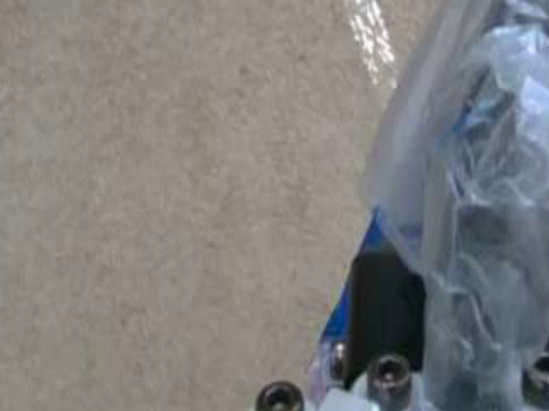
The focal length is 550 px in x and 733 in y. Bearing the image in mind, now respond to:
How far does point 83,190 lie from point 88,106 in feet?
0.214

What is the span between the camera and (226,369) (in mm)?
476

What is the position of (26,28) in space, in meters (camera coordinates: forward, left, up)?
(0.569, 0.222, 0.121)

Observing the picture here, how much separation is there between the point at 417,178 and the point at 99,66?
502mm

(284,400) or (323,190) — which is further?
(323,190)

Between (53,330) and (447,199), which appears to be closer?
(447,199)

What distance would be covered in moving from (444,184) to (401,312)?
2.5cm

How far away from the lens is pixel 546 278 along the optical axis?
0.090 m

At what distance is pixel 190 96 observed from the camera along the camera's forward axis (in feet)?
1.863

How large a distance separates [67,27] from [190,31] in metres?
0.112

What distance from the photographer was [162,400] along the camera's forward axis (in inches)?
18.17

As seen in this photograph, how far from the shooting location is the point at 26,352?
1.518 ft

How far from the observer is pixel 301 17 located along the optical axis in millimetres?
628

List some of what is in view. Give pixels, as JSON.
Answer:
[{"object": "clear bag liner", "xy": [482, 173]}]

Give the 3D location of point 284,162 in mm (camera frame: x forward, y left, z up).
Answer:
(556, -13, 32)

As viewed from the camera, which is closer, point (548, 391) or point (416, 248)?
point (548, 391)

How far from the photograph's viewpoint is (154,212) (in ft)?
1.704

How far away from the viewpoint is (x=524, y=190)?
9.0 centimetres
